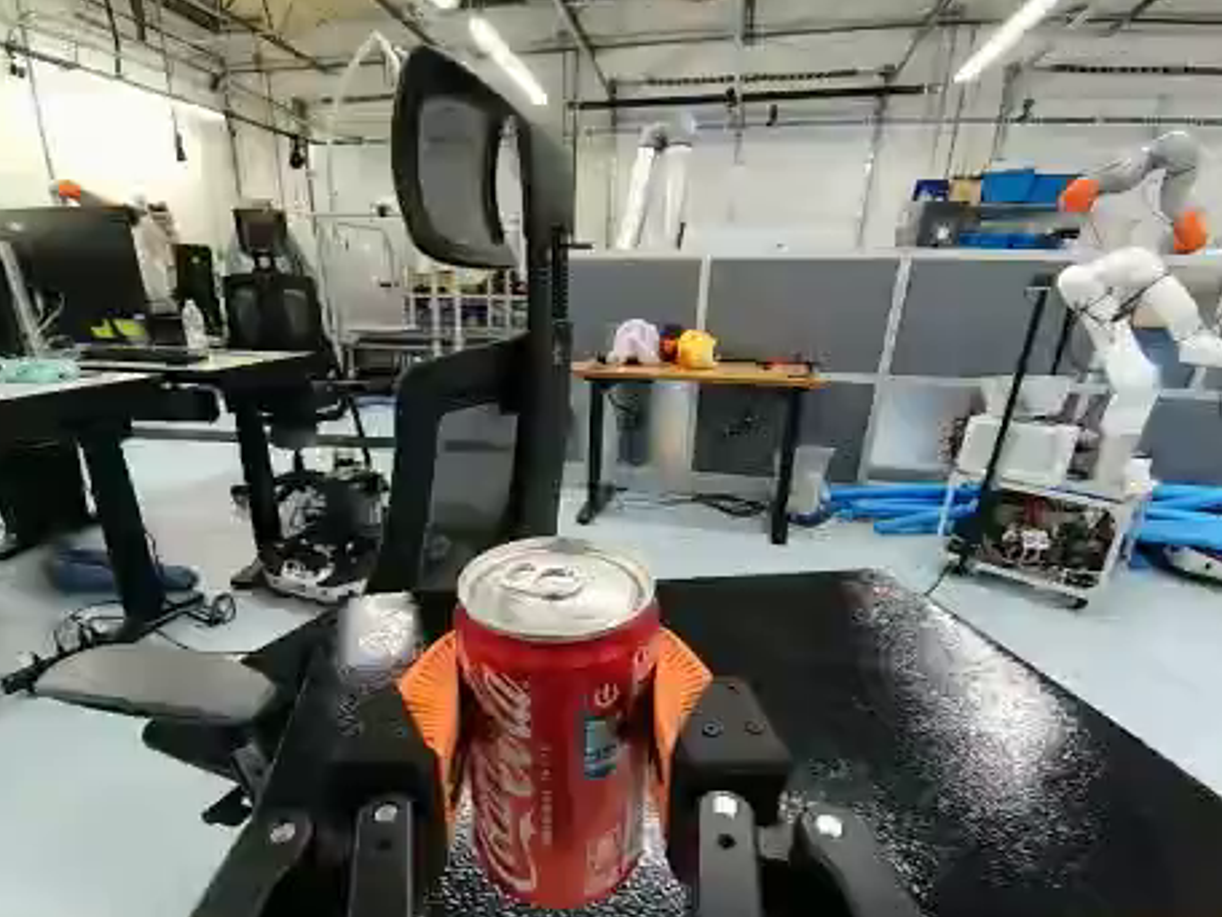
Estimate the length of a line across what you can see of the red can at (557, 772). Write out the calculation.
Physical size ≈ 11.2 cm
Opposite edges: (557, 540), (557, 907)
Size in pixels = 907 - 540 = 367 px
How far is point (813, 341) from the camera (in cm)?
296.0
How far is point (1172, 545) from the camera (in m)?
2.560
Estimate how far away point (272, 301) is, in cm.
244.2
